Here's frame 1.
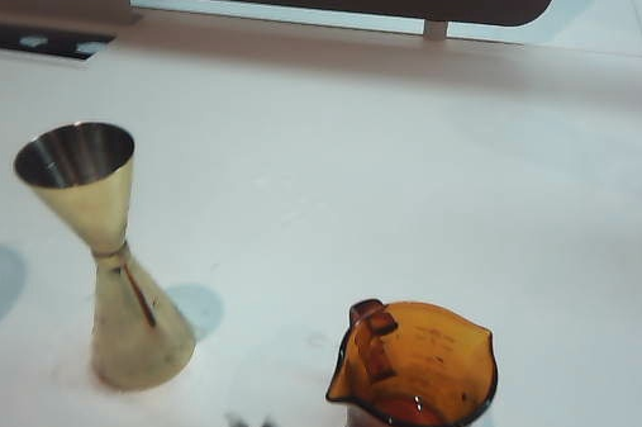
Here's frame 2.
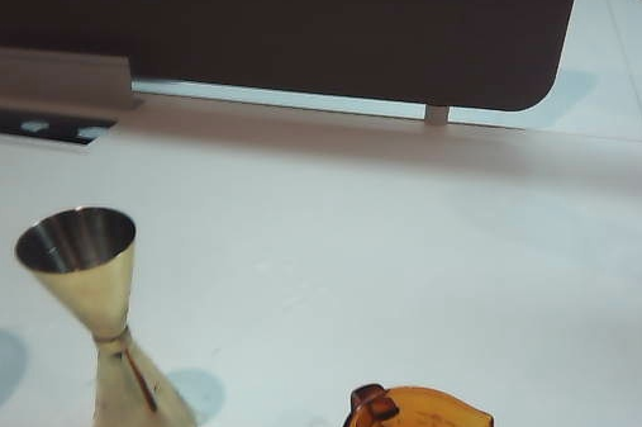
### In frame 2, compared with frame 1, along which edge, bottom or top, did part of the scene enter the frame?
Top

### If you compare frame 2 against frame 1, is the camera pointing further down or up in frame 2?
Up

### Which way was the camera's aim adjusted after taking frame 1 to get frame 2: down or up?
Up

